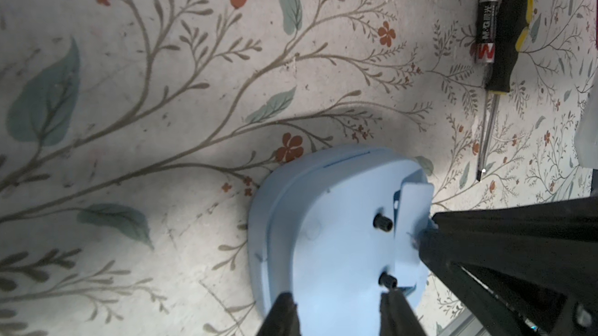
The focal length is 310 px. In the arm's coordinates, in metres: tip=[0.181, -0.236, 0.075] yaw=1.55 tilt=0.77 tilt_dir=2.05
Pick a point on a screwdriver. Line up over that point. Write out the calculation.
Screwdriver: pixel (509, 40)
Spot straight below the gripper: (300, 278)
Gap right in the image ≈ 0.209 m
Gap up in the image ≈ 0.097 m
Image right, in the arm's axes = (cos(yaw), sin(yaw)) = (cos(1.55), sin(1.55)) = (0.021, 1.000)
Image up, in the arm's axes = (-sin(yaw), cos(yaw)) = (-1.000, 0.021)
Move = gap right × image right + gap up × image up = 0.209 × (0.021, 1.000) + 0.097 × (-1.000, 0.021) = (-0.093, 0.211) m
Goal = tip + move = (0.181, -0.236) + (-0.093, 0.211) = (0.088, -0.025) m
Length of the move = √((-0.093)² + 0.211²) = 0.231 m
Lined up before the move (within 0.02 m)? 0.231 ≥ 0.02, so no
